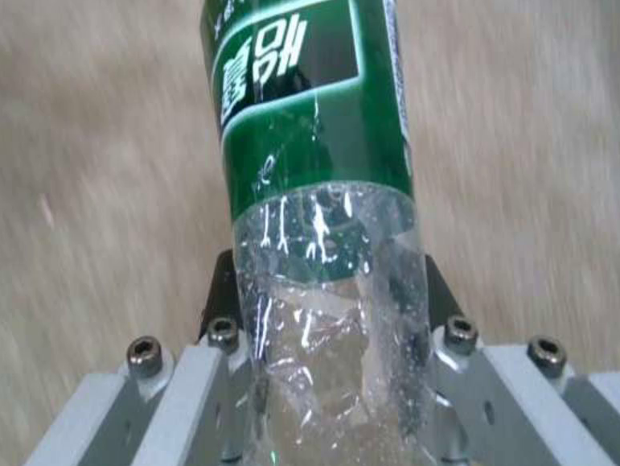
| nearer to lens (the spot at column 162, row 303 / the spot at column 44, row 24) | spot at column 162, row 303 |
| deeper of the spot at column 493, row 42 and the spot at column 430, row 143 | spot at column 493, row 42 |
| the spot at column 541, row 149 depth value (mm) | 335 |
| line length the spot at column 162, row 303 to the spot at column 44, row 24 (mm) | 321 |
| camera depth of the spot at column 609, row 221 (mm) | 298 |
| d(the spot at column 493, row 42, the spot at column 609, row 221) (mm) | 179 |
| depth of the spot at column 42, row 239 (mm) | 273 |
